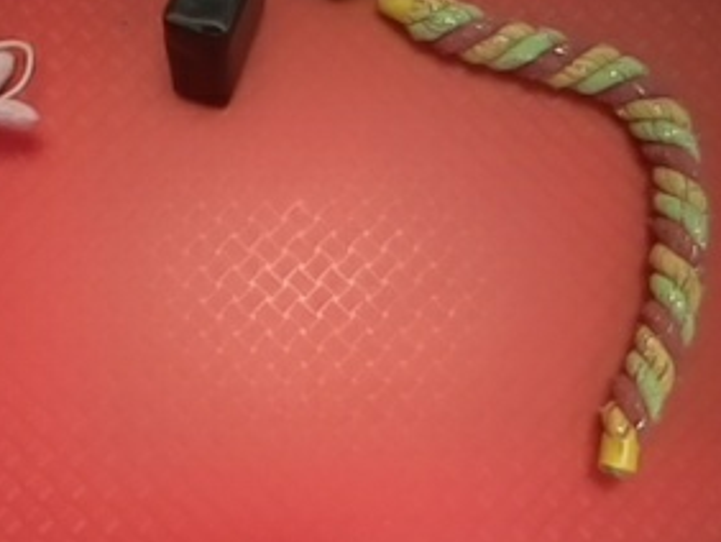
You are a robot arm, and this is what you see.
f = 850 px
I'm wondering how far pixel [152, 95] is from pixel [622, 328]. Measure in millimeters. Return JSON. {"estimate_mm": 186}
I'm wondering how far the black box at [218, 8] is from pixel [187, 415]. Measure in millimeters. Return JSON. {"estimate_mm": 131}
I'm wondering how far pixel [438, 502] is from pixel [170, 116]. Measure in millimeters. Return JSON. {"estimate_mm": 165}
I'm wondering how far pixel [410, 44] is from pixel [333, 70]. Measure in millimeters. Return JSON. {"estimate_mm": 30}
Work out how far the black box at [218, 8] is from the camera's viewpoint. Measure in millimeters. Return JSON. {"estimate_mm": 274}
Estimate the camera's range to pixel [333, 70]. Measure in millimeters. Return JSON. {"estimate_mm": 317}
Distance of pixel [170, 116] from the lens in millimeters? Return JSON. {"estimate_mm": 307}
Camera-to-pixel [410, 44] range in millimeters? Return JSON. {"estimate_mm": 323}
